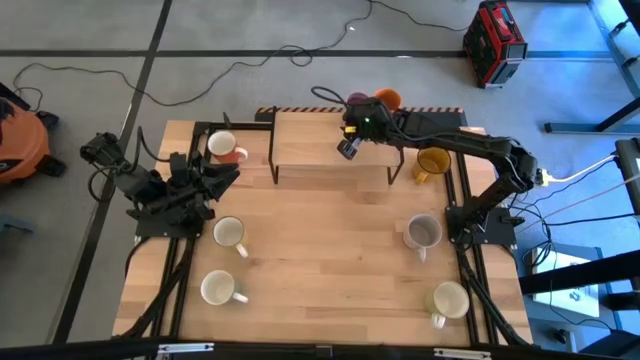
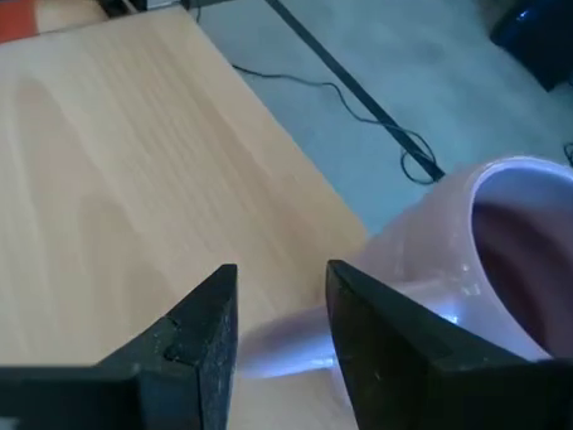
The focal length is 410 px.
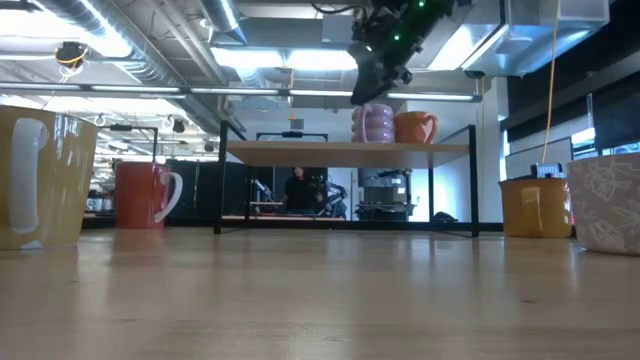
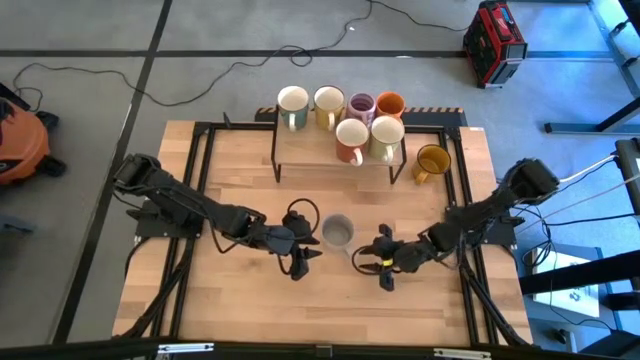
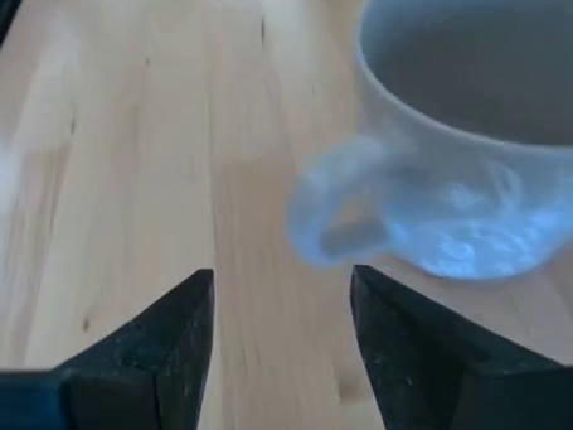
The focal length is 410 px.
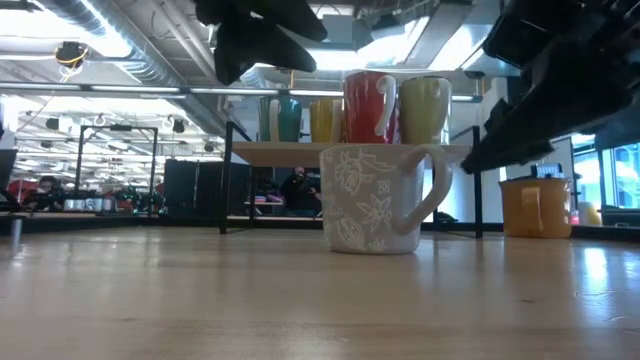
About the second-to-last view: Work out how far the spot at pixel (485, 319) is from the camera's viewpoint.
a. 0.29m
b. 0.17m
b.
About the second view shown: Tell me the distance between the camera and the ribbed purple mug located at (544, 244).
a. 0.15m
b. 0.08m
a.
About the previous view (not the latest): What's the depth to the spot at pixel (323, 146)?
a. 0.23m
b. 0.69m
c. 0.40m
a.
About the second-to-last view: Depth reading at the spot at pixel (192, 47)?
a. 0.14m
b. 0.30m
b.
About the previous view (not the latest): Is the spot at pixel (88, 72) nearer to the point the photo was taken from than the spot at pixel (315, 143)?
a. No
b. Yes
a.
